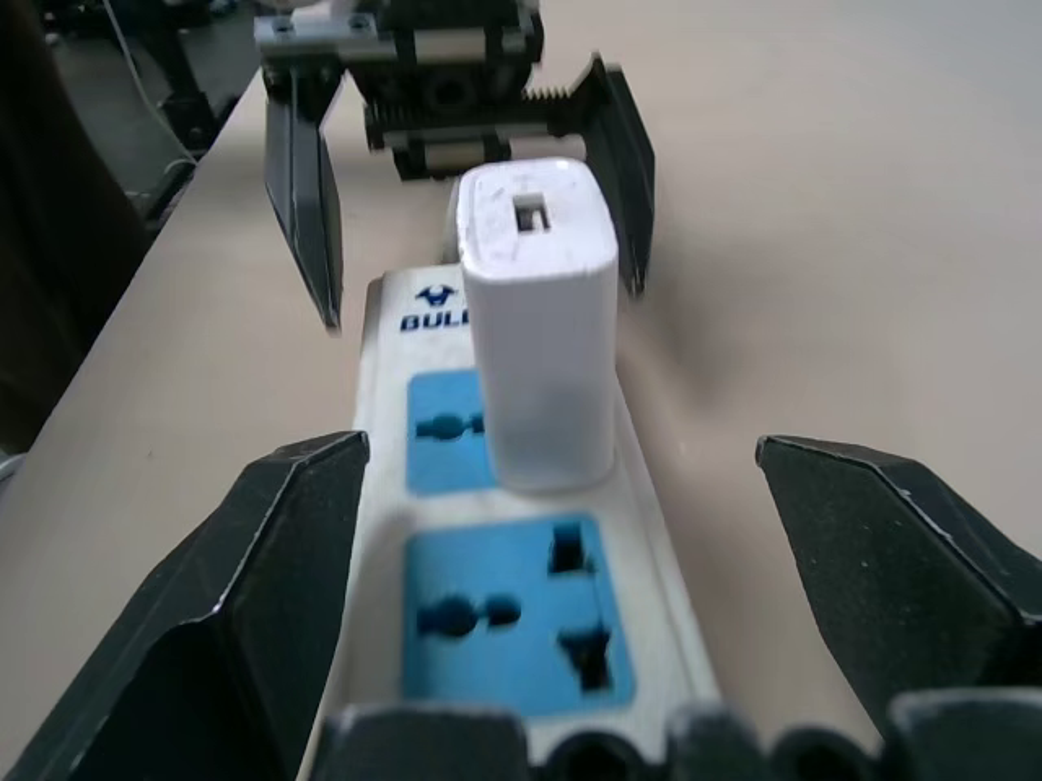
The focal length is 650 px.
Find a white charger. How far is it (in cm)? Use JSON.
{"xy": [538, 248], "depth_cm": 9.4}
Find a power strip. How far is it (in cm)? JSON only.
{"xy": [538, 606], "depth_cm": 9.8}
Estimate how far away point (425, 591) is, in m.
0.100
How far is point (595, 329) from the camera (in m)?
0.096
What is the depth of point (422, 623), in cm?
9.8
